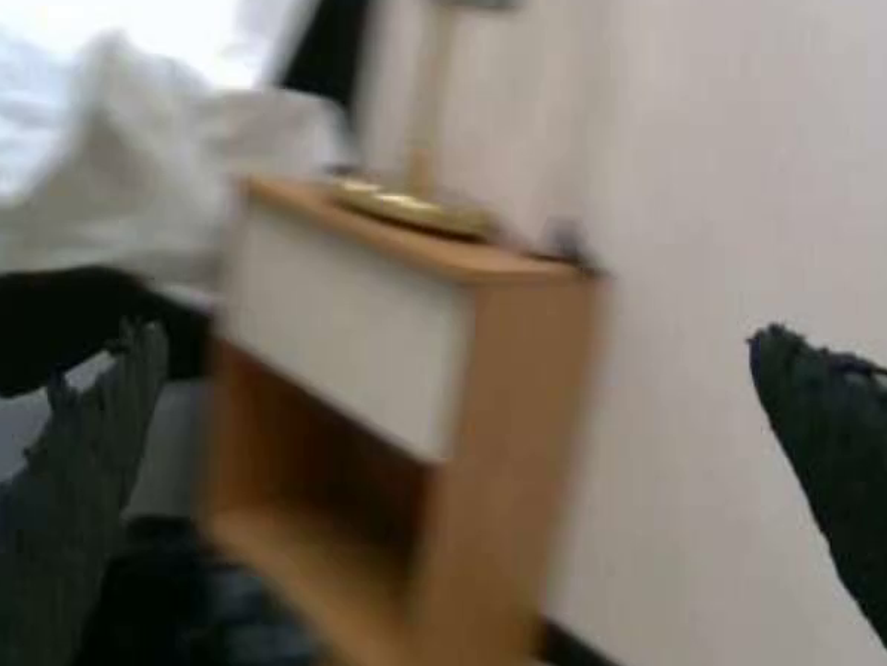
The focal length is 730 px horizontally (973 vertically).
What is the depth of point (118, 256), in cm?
83.6
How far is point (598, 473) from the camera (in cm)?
99.1
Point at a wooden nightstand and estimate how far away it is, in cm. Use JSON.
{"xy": [401, 370], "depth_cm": 77.1}
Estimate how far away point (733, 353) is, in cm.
88.1
